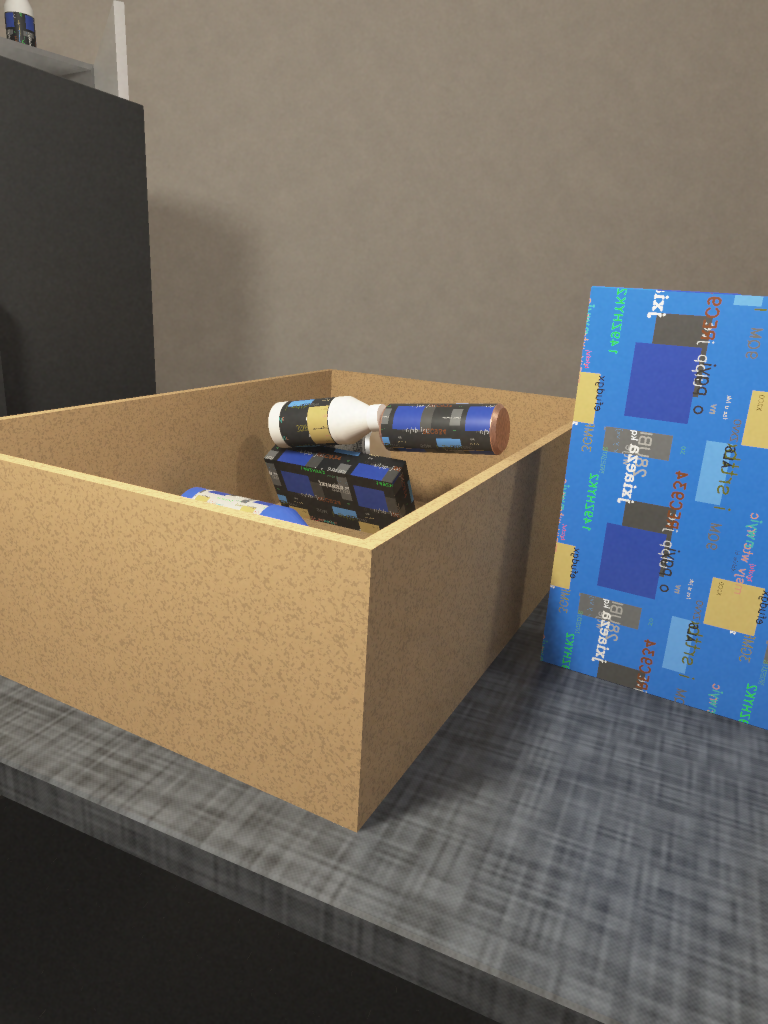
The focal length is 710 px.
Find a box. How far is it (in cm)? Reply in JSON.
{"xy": [341, 486], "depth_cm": 82.8}
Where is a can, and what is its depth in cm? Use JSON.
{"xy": [445, 428], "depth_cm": 73.8}
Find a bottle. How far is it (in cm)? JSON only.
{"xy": [322, 421], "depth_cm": 79.5}
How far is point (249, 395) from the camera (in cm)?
86.2
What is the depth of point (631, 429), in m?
0.51
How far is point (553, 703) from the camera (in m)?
0.54
